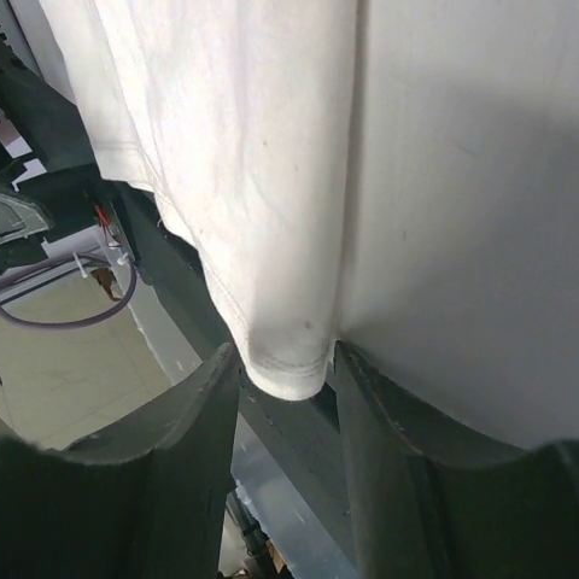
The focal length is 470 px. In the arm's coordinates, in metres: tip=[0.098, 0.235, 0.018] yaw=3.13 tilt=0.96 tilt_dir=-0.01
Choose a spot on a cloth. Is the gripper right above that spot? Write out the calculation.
Cloth: at (215, 103)
Where the gripper would land: (288, 351)
Gap right in the picture ≈ -0.051 m
Gap up in the picture ≈ 0.057 m
Picture right, in the arm's axes = (cos(yaw), sin(yaw)) = (cos(3.13), sin(3.13)) = (-1.000, 0.012)
Picture up, in the arm's axes = (-sin(yaw), cos(yaw)) = (-0.012, -1.000)
Move = gap right × picture right + gap up × picture up = -0.051 × (-1.000, 0.012) + 0.057 × (-0.012, -1.000) = (0.050, -0.058) m
Goal = tip + move = (0.098, 0.235) + (0.050, -0.058) = (0.148, 0.177) m
Length of the move = √(0.050² + (-0.058)²) = 0.077 m
Lined up (within 0.02 m)? 0.077 ≥ 0.02, so no
